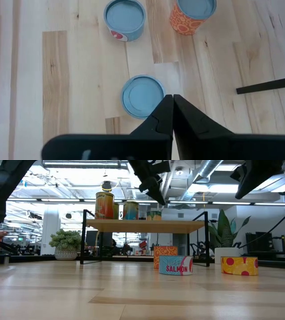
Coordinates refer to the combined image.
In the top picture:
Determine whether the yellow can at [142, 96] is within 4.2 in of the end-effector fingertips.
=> no
